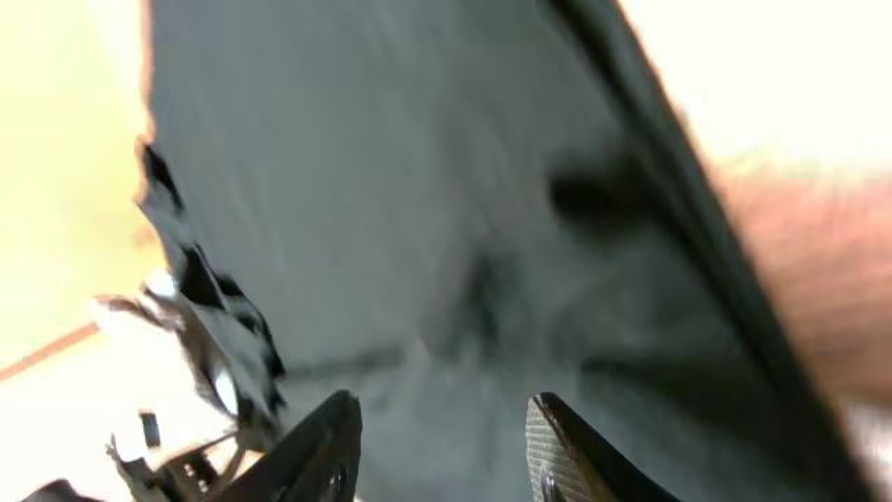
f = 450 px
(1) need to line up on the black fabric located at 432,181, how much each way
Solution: 0.1 in left, then 1.4 in up.
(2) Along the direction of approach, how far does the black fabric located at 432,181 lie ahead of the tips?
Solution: Approx. 2.1 in.
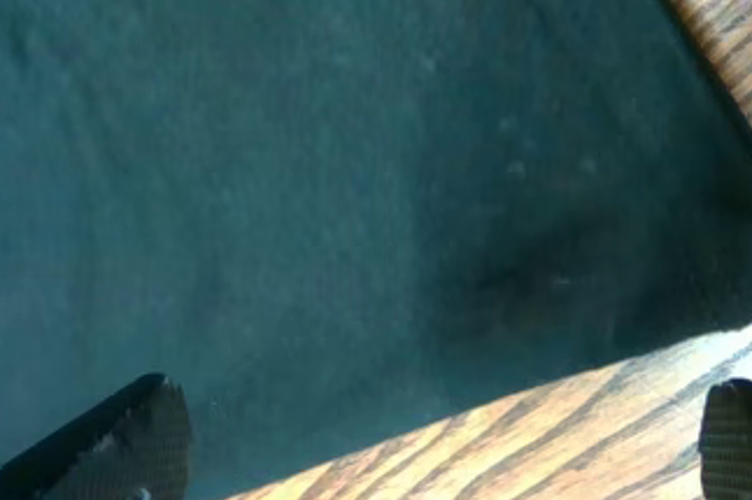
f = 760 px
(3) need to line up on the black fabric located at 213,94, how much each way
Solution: 1.9 in left, then 0.5 in up.
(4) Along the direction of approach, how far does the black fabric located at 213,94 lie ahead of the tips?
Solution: Approx. 3.0 in.
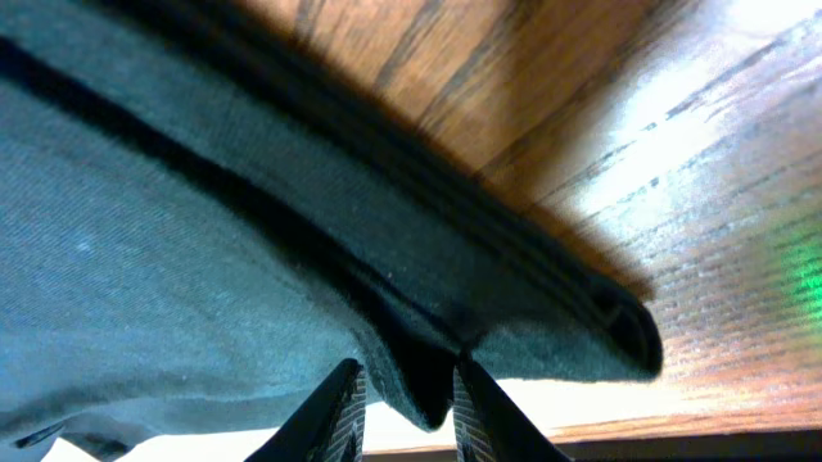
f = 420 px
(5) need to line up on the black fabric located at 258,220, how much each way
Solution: 1.0 in left, then 1.7 in up.
